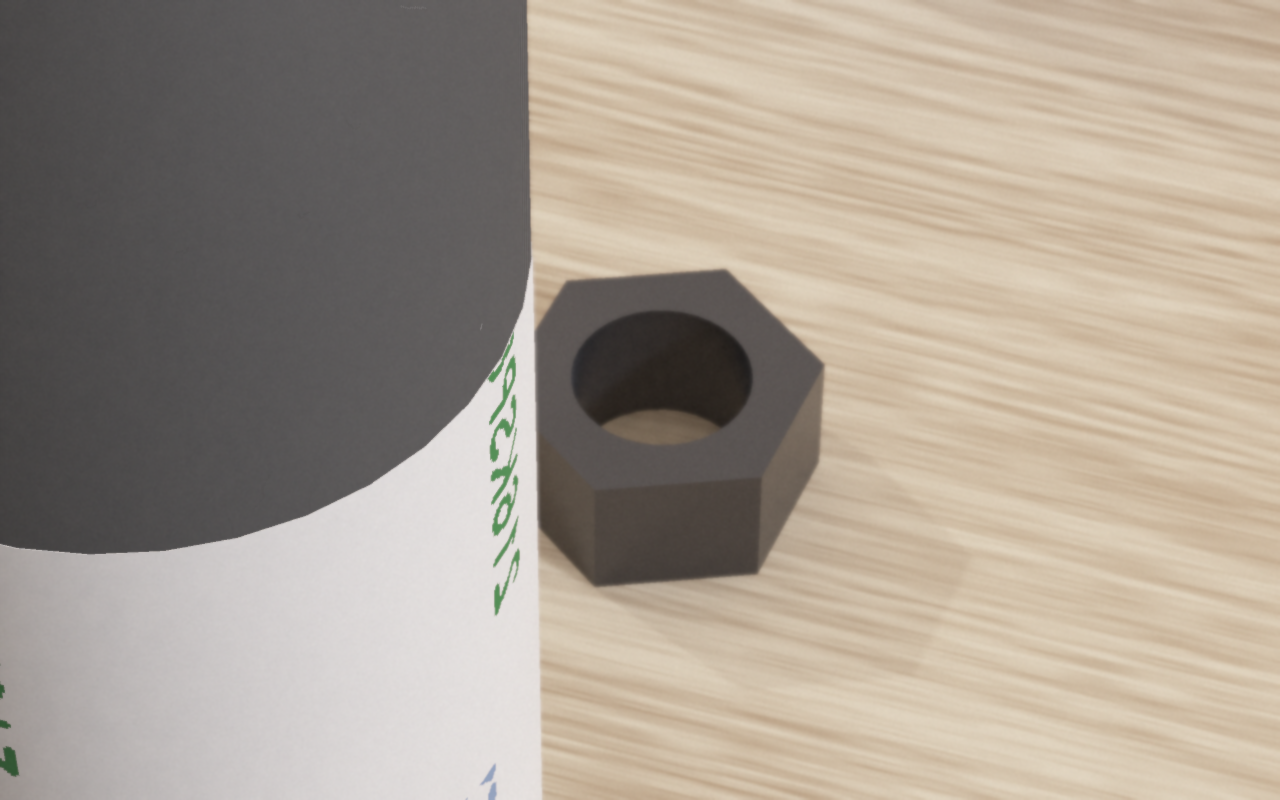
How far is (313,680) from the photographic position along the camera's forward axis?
0.394 m

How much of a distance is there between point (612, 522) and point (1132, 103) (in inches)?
4.86

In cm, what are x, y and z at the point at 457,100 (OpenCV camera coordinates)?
(-1.6, -2.6, 35.9)

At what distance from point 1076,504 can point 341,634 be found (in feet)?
0.672

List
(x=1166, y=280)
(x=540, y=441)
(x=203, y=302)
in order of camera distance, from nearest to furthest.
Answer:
(x=203, y=302) → (x=540, y=441) → (x=1166, y=280)

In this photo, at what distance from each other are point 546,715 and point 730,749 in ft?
0.081

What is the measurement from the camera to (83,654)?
384 millimetres

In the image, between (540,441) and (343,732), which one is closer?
(343,732)

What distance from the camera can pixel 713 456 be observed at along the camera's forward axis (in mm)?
554

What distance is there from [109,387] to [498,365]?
0.149ft

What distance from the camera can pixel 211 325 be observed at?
1.161 ft

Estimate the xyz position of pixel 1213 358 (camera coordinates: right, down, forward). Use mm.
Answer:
(82, -6, 595)

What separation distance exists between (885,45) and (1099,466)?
3.51 inches

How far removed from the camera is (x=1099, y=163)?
62.1 centimetres

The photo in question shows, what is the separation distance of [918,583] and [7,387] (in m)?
0.230

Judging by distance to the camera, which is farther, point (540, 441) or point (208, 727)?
point (540, 441)

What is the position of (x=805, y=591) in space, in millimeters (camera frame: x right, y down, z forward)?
(22, 26, 565)

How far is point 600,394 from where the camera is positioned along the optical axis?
1.902ft

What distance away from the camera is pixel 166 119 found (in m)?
0.342

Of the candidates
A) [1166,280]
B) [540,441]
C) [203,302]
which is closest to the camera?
[203,302]

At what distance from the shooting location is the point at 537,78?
0.632m

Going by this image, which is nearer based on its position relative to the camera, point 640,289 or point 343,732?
point 343,732

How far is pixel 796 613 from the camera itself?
1.846 ft
